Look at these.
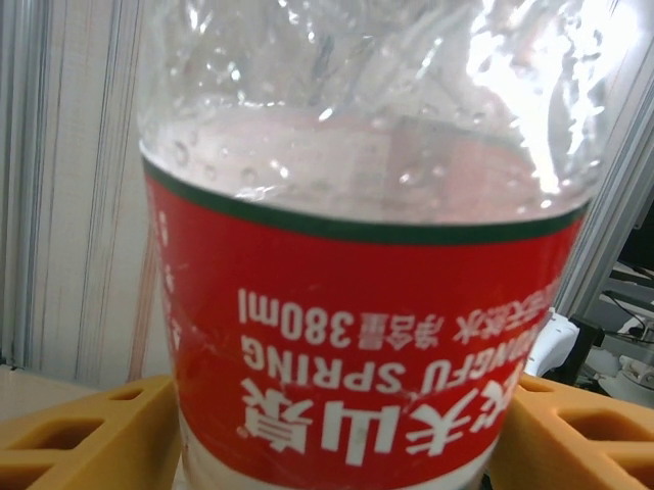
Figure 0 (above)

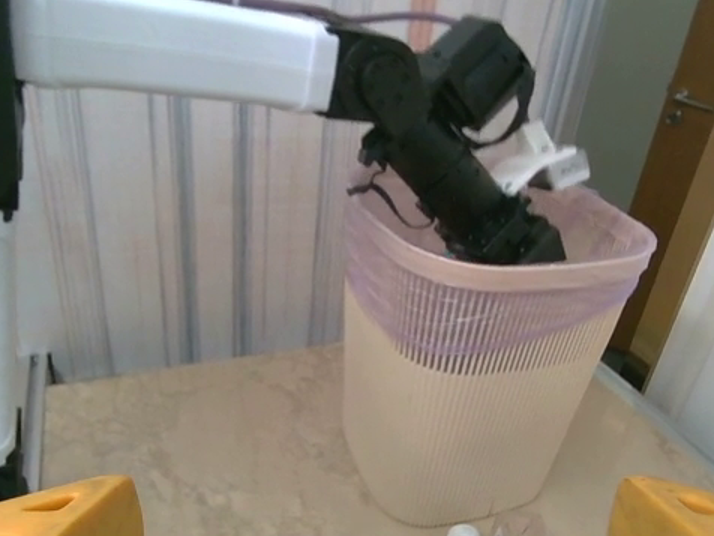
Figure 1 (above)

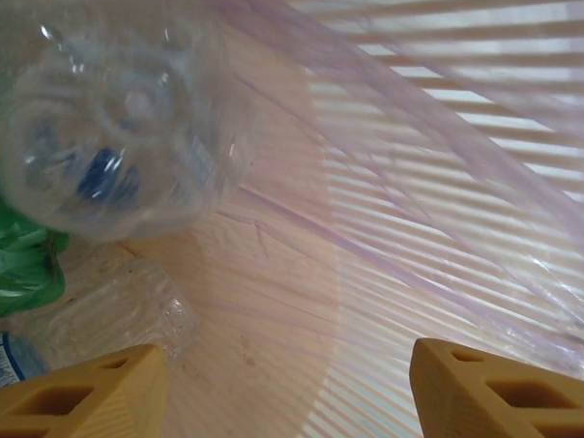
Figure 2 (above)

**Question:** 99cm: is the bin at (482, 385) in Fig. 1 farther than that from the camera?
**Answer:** No.

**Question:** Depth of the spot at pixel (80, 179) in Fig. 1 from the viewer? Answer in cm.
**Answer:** The spot at pixel (80, 179) in Fig. 1 is at a depth of 69.1cm.

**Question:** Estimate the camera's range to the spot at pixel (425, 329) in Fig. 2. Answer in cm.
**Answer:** The spot at pixel (425, 329) in Fig. 2 sits 14.2cm from the camera.

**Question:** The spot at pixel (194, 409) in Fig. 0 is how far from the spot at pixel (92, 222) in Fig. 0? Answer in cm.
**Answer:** The distance of the spot at pixel (92, 222) in Fig. 0 from the spot at pixel (194, 409) in Fig. 0 is about 77.0cm.

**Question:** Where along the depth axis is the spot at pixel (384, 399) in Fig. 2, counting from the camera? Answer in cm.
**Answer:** The spot at pixel (384, 399) in Fig. 2 appears at a camera distance of 15.6cm.

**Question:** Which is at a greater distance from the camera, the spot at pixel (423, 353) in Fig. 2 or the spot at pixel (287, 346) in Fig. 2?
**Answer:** Comparing the spot at pixel (423, 353) in Fig. 2 with the spot at pixel (287, 346) in Fig. 2, the object at greater depth is the spot at pixel (287, 346) in Fig. 2.

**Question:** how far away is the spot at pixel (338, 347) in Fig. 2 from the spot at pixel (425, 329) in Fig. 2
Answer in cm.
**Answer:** The spot at pixel (425, 329) in Fig. 2 and the spot at pixel (338, 347) in Fig. 2 are 4.3cm apart.

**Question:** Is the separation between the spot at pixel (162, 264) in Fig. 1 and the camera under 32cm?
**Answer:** No.

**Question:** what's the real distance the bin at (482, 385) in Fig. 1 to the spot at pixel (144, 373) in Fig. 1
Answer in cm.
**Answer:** A straight line from the bin at (482, 385) in Fig. 1 to the spot at pixel (144, 373) in Fig. 1 would be 45.8cm long.

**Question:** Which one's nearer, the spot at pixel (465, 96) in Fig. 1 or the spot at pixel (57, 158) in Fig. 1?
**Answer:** Between the spot at pixel (57, 158) in Fig. 1 and the spot at pixel (465, 96) in Fig. 1, the nearer to the camera turns out to be the spot at pixel (465, 96) in Fig. 1.

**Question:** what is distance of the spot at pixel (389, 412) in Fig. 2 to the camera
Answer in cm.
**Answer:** Measured from the camera, the spot at pixel (389, 412) in Fig. 2 is 15.5cm away.

